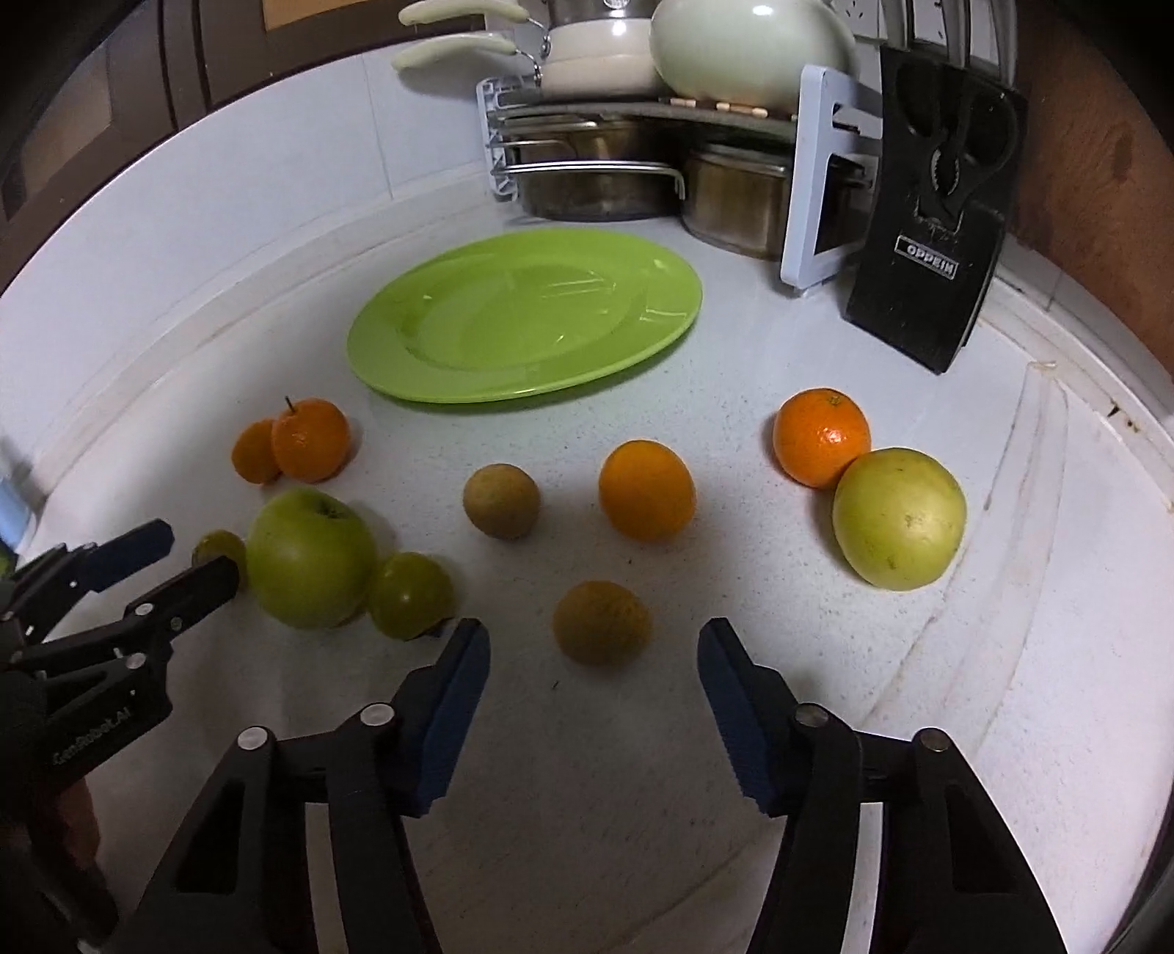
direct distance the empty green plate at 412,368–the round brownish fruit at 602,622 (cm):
17.1
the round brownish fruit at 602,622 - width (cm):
2.7
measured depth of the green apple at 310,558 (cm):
11.9
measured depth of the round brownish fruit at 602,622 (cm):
12.3
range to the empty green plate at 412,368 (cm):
21.7
